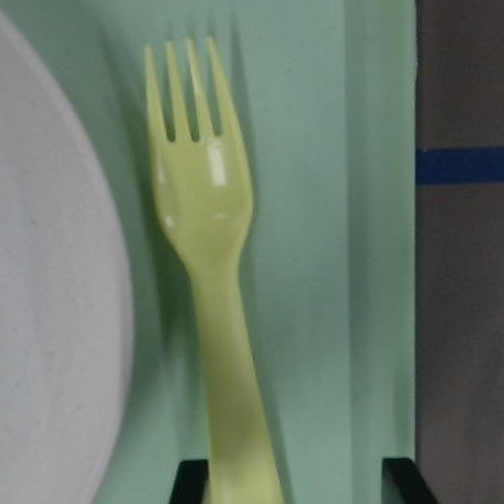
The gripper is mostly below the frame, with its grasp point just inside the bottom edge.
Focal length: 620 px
Is the yellow fork located at column 202, row 184 leftward or rightward of the gripper? Format: JSON
Answer: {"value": "left"}
Vertical offset of the yellow fork located at column 202, row 184 w.r.t. gripper axis, gripper frame. Use cm. Format: JSON Positive means down.
Answer: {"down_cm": -8}
